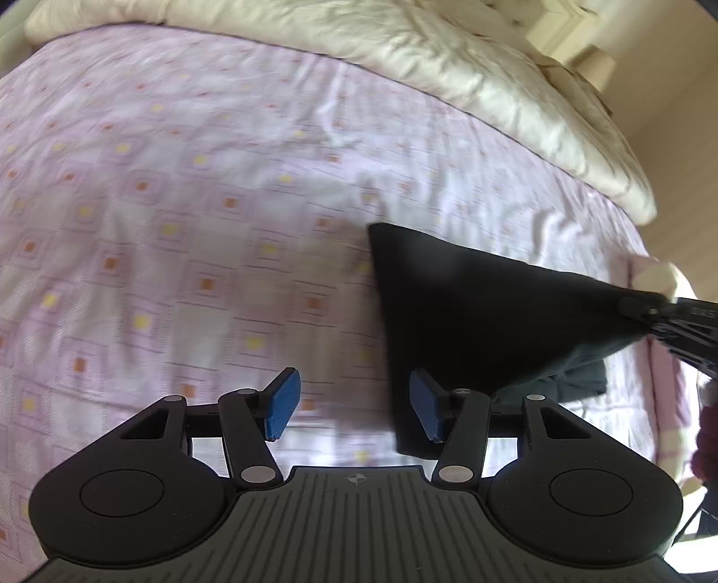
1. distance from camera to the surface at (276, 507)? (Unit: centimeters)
That's 5.1 centimeters.
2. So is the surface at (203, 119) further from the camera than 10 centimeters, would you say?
yes
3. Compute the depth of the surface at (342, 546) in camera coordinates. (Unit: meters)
Depth: 0.043 meters.
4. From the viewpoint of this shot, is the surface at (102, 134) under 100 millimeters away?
no
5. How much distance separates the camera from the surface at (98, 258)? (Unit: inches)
It's roughly 8.0 inches from the lens.
